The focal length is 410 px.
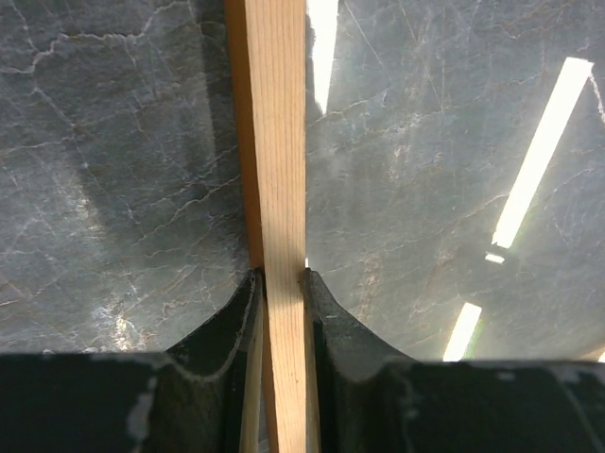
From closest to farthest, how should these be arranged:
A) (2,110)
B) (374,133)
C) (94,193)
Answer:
1. (2,110)
2. (94,193)
3. (374,133)

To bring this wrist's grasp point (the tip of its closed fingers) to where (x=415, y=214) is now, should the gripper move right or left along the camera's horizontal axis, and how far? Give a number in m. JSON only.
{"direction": "right", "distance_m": 0.056}

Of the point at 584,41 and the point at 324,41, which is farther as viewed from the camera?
the point at 584,41

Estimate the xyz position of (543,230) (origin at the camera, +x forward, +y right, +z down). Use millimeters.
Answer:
(230, 133, 2)

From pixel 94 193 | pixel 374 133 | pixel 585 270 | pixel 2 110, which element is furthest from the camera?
pixel 585 270

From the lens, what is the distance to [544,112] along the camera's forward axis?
0.18 m

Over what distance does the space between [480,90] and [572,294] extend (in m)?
0.21

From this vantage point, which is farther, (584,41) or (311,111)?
(584,41)

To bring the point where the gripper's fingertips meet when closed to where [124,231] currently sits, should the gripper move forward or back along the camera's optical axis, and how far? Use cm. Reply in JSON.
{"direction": "back", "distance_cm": 1.8}

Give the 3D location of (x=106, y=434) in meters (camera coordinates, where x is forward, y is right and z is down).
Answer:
(0.029, -0.014, 0.015)

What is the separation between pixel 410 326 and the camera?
0.23 metres

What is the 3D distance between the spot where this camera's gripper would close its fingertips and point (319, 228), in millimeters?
26

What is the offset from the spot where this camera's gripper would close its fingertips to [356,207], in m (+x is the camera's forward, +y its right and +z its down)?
(0.016, 0.028, -0.027)

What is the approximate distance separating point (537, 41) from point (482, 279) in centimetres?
12.6

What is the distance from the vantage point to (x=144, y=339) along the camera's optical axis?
157 millimetres

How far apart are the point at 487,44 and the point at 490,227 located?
0.09 m

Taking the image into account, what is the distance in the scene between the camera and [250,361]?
7.8 centimetres

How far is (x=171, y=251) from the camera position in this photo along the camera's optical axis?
5.57 inches

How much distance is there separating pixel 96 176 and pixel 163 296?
0.05 m

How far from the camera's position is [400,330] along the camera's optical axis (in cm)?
22.7

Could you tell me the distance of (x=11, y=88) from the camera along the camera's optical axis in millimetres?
98

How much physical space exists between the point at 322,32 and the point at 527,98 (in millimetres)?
99

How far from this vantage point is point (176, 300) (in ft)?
0.51

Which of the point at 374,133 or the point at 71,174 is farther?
the point at 374,133

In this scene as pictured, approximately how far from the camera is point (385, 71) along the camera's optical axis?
138 millimetres

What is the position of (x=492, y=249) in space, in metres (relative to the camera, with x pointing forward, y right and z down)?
(0.220, 0.101, 0.012)

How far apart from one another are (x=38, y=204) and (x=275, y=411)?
5.10 inches
